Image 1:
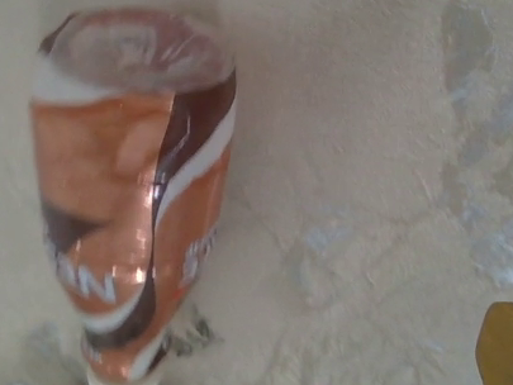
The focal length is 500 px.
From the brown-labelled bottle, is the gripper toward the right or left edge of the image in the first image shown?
right

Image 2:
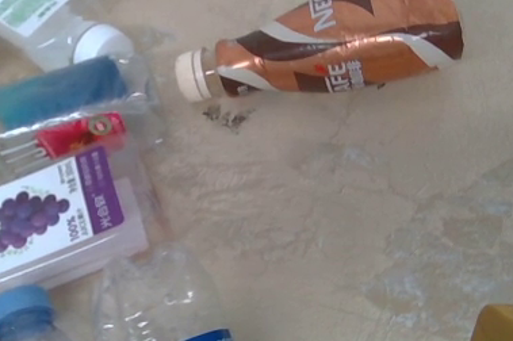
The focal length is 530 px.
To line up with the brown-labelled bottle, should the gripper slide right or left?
right

